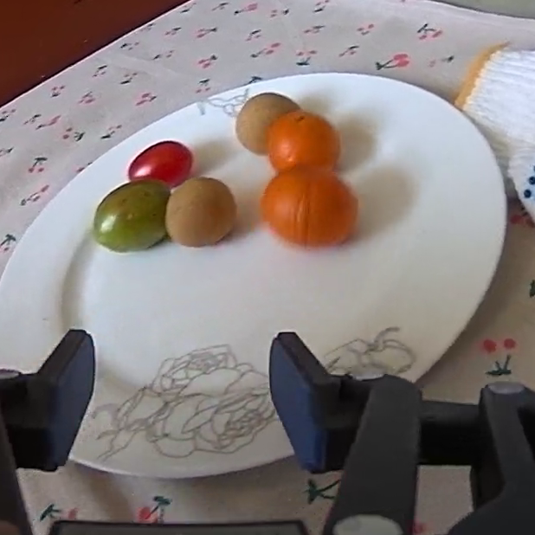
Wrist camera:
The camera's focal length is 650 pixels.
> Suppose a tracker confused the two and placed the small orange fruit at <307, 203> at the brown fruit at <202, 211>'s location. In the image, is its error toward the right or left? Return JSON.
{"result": "left"}
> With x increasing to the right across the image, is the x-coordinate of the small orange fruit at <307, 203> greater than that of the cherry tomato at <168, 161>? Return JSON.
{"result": "yes"}
